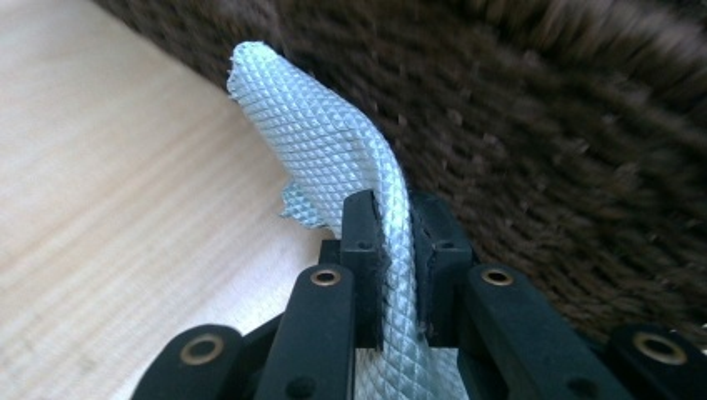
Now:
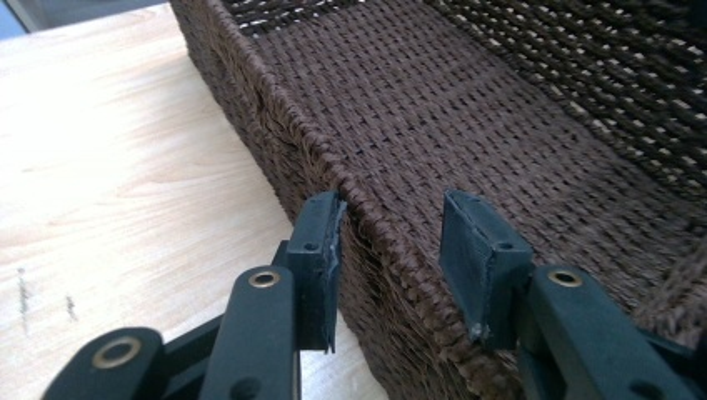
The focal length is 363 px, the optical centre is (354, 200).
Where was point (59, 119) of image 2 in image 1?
out of view
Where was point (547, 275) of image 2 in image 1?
on the gripper
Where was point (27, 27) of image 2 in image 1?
out of view
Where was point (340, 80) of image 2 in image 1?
out of view
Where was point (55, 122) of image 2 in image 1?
out of view
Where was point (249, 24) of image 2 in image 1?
out of view
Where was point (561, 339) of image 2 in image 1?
on the gripper
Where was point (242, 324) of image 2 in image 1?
on the gripper
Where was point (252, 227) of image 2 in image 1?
[177, 87]
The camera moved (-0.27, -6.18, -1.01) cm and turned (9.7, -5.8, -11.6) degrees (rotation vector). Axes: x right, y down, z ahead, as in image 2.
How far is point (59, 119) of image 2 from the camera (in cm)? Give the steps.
In image 1: out of view, so can't triangulate
Depth by eye: about 27.7 cm
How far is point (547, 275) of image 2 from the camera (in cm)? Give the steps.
In image 1: it moves with the camera, so can't triangulate
Depth by eye: about 7.1 cm
